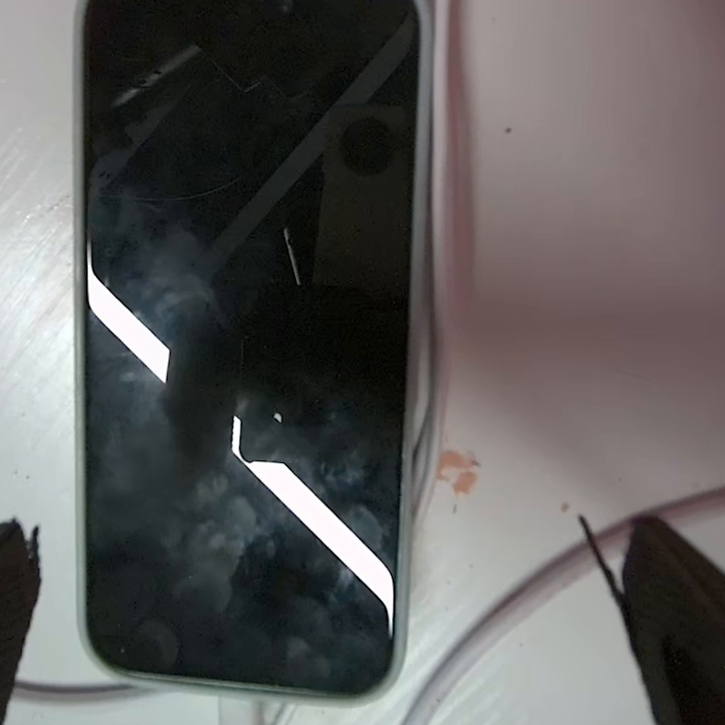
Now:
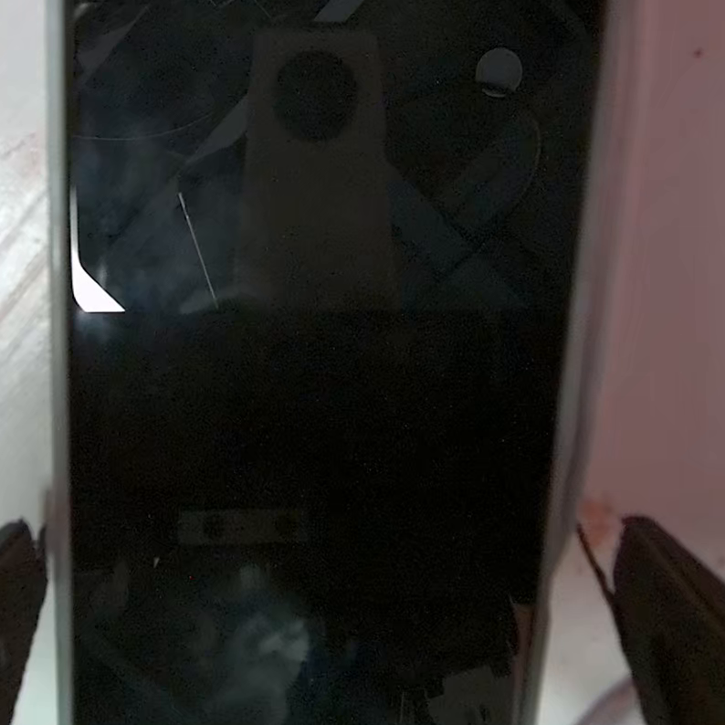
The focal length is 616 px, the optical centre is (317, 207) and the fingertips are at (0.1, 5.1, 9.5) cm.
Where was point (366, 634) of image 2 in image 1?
[283, 537]
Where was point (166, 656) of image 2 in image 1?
[148, 548]
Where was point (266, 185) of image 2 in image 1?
[209, 226]
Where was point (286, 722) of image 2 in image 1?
[230, 602]
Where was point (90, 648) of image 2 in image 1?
[98, 543]
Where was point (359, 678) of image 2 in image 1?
[279, 571]
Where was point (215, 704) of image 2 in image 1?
[181, 586]
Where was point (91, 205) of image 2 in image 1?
[99, 240]
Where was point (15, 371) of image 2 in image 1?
[53, 352]
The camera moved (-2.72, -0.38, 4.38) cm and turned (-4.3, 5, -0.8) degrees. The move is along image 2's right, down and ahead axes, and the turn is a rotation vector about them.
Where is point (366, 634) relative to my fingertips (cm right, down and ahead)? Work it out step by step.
Same point in image 1: (283, 537)
Lens distortion: small
With the camera's turn undone = (283, 537) rotated by (4.3, -5, 0.8) degrees = (227, 481)
Parallax in y = 481 − 634 = -153 px
Pixels from centre = 481 − 207 = 274 px
Depth = (focal length × move down − pixels from centre × move ahead) / parallax = (616 × (-0.38) − 274 × 4.38) / (-153) = (-234.08 − 1200.12) / (-153) = -1434.2 / (-153) = 9.4 cm
Right of the camera ≈ 0.8 cm
Down from the camera ≈ 6.1 cm
Offset = (right, down, depth) − fingertips = (0.8, 6.1, 9.4) − (0.1, 5.1, 9.5) = (0.7, 1.0, -0.1) cm
Between the fingers? yes
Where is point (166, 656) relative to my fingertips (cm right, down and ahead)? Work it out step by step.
Same point in image 1: (148, 548)
Lens distortion: small
With the camera's turn undone = (148, 548) rotated by (4.3, -5, 0.8) degrees = (92, 496)
Parallax in y = 496 − 656 = -160 px
Pixels from centre = 496 − 207 = 289 px
Depth = (focal length × move down − pixels from centre × move ahead) / parallax = (616 × (-0.38) − 289 × 4.38) / (-160) = (-234.08 − 1265.82) / (-160) = -1499.9 / (-160) = 9.4 cm
Right of the camera ≈ -2.3 cm
Down from the camera ≈ 6.4 cm
Offset = (right, down, depth) − fingertips = (-2.3, 6.4, 9.4) − (0.1, 5.1, 9.5) = (-2.4, 1.3, -0.1) cm
Between the fingers? maybe
